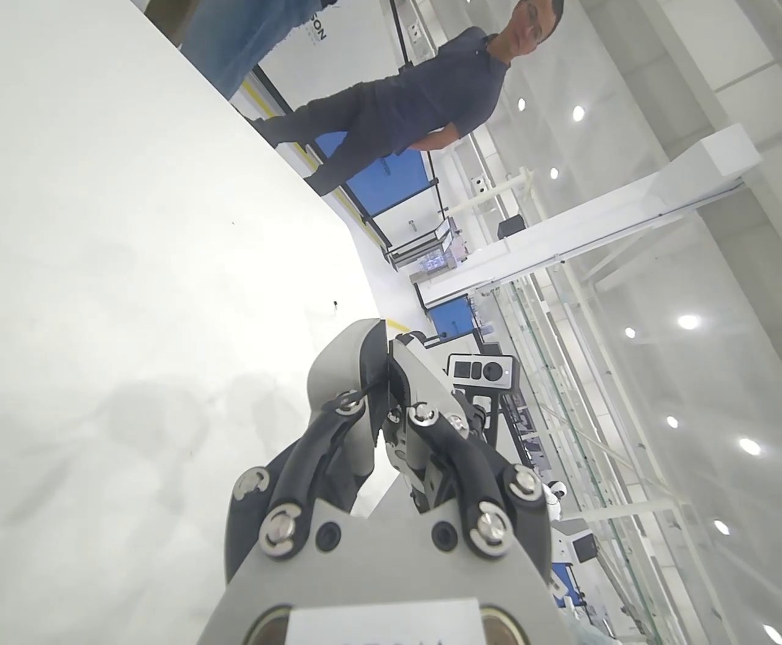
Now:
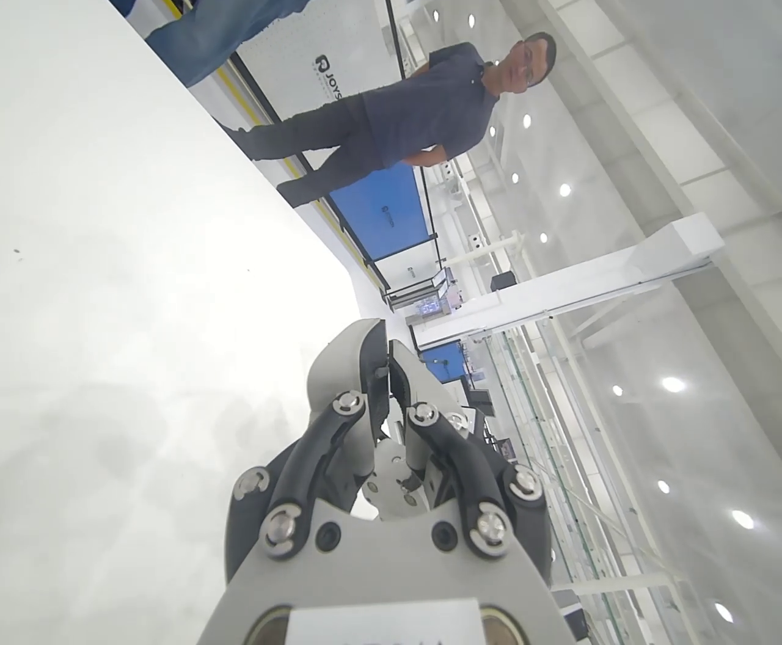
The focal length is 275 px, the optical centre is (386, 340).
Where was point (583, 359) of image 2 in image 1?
[595, 303]
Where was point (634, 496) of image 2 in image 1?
[643, 433]
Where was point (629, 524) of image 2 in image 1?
[639, 460]
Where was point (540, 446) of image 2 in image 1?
[551, 393]
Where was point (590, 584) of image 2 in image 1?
[597, 512]
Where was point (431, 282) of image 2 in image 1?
[434, 235]
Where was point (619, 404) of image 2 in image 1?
[631, 346]
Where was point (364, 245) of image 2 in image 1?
[360, 199]
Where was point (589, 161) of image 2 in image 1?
[604, 78]
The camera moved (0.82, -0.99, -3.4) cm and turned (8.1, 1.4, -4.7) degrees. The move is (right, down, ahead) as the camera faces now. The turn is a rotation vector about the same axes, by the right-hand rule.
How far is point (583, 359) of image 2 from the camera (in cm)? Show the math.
Match in image 1: (595, 303)
Lens distortion: small
Corrected for the turn = (595, 303) rotated by (-8.1, -1.4, 4.7) degrees = (584, 359)
Parallax in x = 584 - 583 = 1 px, too small to triangulate
Depth ≈ 433.8 cm
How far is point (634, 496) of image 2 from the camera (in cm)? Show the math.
Match in image 1: (643, 433)
Lens distortion: small
Corrected for the turn = (643, 433) rotated by (-8.1, -1.4, 4.7) degrees = (637, 498)
Parallax in x = 637 - 634 = 3 px, too small to triangulate
Depth ≈ 375.7 cm
